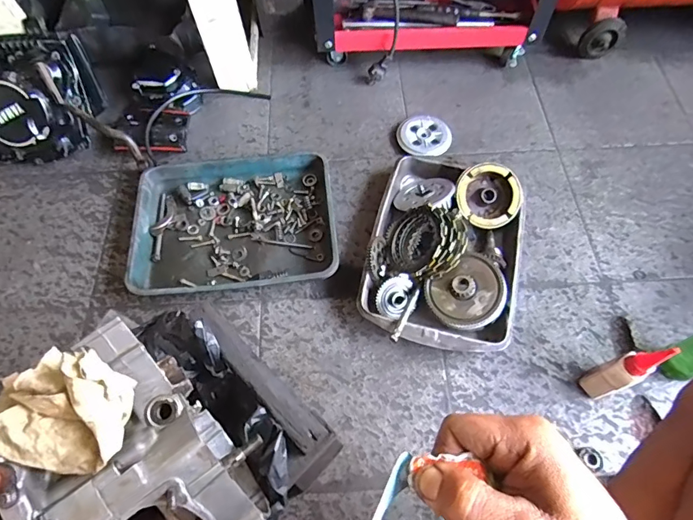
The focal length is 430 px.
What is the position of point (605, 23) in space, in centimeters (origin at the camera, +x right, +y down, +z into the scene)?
(56.3, -51.4, 93.6)

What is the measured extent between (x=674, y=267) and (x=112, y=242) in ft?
3.297

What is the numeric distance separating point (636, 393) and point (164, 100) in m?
1.011

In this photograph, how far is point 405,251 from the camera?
735 mm

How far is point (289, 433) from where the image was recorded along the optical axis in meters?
0.511

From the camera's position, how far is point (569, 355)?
0.687 metres

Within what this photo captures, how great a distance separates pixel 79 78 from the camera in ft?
2.710

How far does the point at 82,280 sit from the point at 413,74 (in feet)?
2.650

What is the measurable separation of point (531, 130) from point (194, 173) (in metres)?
0.697

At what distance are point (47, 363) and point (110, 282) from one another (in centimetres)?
40.6

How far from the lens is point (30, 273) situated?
76.4 centimetres

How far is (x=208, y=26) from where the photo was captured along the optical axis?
0.824m

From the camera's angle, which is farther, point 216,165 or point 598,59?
point 598,59

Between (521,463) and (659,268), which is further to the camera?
(659,268)

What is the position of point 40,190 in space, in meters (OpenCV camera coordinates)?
(-0.606, -0.137, 0.851)

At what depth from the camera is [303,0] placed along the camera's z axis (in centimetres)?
97.8

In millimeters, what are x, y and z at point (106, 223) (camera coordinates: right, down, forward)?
(-455, -69, 814)

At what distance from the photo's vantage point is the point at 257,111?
941 millimetres

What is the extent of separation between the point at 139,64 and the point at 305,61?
36.9cm

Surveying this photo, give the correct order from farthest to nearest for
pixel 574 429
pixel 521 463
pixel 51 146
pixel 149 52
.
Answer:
1. pixel 149 52
2. pixel 51 146
3. pixel 574 429
4. pixel 521 463

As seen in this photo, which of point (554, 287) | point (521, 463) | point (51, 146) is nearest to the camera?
point (521, 463)

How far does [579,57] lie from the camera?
994mm

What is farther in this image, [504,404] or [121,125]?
[121,125]
